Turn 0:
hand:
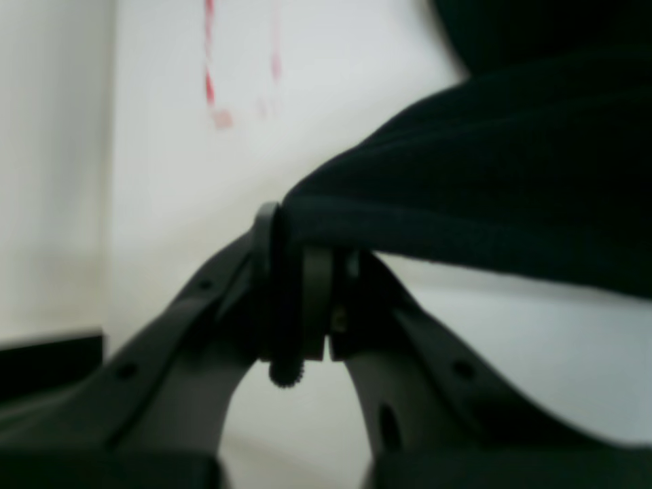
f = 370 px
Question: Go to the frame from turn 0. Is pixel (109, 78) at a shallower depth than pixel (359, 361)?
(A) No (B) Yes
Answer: A

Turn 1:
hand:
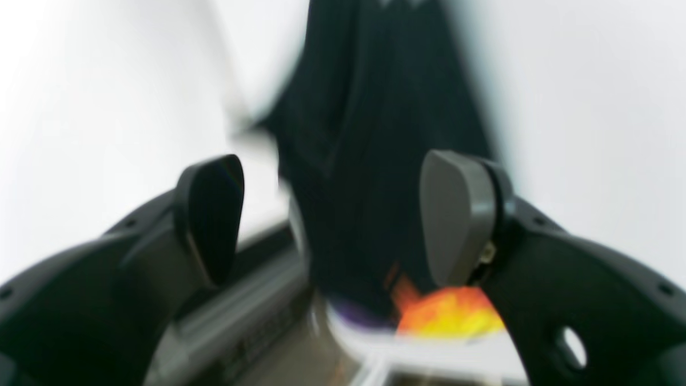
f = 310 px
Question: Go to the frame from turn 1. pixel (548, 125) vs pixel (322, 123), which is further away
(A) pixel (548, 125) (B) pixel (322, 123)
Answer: B

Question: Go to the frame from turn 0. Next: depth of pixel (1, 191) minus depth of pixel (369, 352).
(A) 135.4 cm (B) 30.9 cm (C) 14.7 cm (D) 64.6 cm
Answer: B

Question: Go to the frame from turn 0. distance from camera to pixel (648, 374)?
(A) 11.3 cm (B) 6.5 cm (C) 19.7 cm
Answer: C

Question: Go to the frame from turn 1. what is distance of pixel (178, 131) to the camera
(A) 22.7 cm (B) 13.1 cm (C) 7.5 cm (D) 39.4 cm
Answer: D

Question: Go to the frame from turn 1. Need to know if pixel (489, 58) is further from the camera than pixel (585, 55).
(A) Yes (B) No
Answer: A

